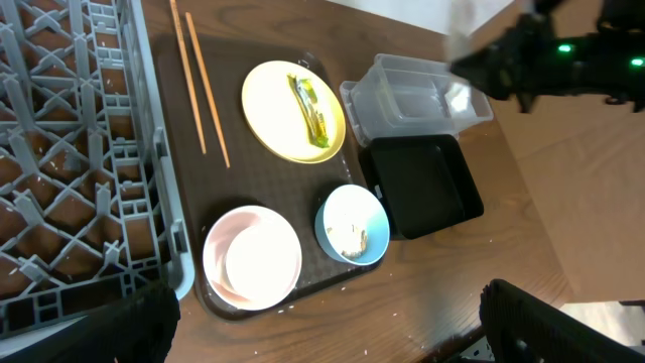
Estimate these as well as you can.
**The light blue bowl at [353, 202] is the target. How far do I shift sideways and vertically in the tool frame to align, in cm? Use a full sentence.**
In the gripper's own frame, pointing the fingers straight at the light blue bowl at [353, 202] calls for a shift of 4.4 centimeters right and 18.4 centimeters down.

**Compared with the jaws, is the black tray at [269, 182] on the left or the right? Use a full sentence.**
For alignment with the black tray at [269, 182], the direction of travel is left.

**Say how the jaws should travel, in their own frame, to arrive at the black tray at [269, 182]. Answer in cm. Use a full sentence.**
In the end effector's own frame, reaching the black tray at [269, 182] takes a move of 8.0 centimeters left, 13.7 centimeters down and 35.6 centimeters forward.

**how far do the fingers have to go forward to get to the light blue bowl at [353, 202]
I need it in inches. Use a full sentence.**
Along the gripper's pointing direction, the light blue bowl at [353, 202] lies ahead of the fingertips by 15.0 inches.

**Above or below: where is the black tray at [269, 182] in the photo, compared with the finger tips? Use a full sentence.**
The black tray at [269, 182] appears above the finger tips in the photo.

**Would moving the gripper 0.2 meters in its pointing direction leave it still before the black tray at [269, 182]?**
yep

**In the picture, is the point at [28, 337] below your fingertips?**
Yep.

